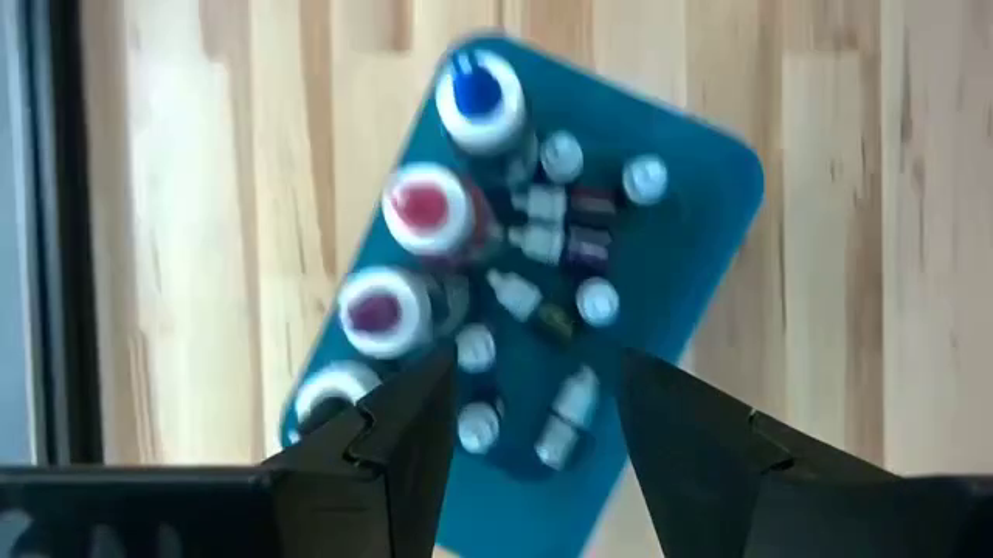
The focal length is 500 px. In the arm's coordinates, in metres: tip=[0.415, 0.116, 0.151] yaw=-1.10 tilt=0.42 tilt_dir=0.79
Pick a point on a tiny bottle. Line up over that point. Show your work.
Tiny bottle: pixel (539, 312)
Spot straight below the gripper: (562, 338)
Error right in the image ≈ -0.011 m
Error up in the image ≈ 0.012 m
Image right, in the arm's axes = (cos(yaw), sin(yaw)) = (cos(-1.10), sin(-1.10)) = (0.454, -0.891)
Image up, in the arm's axes = (-sin(yaw), cos(yaw)) = (0.891, 0.454)
Move = error right × image right + error up × image up = -0.011 × (0.454, -0.891) + 0.012 × (0.891, 0.454) = (0.006, 0.015) m
Target = tip + move = (0.415, 0.116) + (0.006, 0.015) = (0.421, 0.131) m
Distance to move = √(0.006² + 0.015²) = 0.016 m
Lined up before the move (within 0.02 m)? 0.016 < 0.02, so yes
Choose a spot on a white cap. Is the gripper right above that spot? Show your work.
White cap: pixel (646, 172)
Spot straight below the gripper: (562, 338)
Error right in the image ≈ 0.034 m
Error up in the image ≈ 0.068 m
Image right, in the arm's axes = (cos(yaw), sin(yaw)) = (cos(-1.10), sin(-1.10)) = (0.454, -0.891)
Image up, in the arm's axes = (-sin(yaw), cos(yaw)) = (0.891, 0.454)
Move = error right × image right + error up × image up = 0.034 × (0.454, -0.891) + 0.068 × (0.891, 0.454) = (0.076, 0.001) m
Target = tip + move = (0.415, 0.116) + (0.076, 0.001) = (0.491, 0.117) m
Distance to move = √(0.076² + 0.001²) = 0.076 m
Lined up (within 0.02 m)? 0.076 ≥ 0.02, so no
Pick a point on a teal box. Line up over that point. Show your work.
Teal box: pixel (522, 510)
Spot straight below the gripper: (562, 338)
Error right in the image ≈ -0.018 m
Error up in the image ≈ -0.076 m
Image right, in the arm's axes = (cos(yaw), sin(yaw)) = (cos(-1.10), sin(-1.10)) = (0.454, -0.891)
Image up, in the arm's axes = (-sin(yaw), cos(yaw)) = (0.891, 0.454)
Move = error right × image right + error up × image up = -0.018 × (0.454, -0.891) + (-0.076) × (0.891, 0.454) = (-0.076, -0.018) m
Target = tip + move = (0.415, 0.116) + (-0.076, -0.018) = (0.339, 0.098) m
Distance to move = √((-0.076)² + (-0.018)²) = 0.078 m
Lined up before the move (within 0.02 m)? 0.078 ≥ 0.02, so no
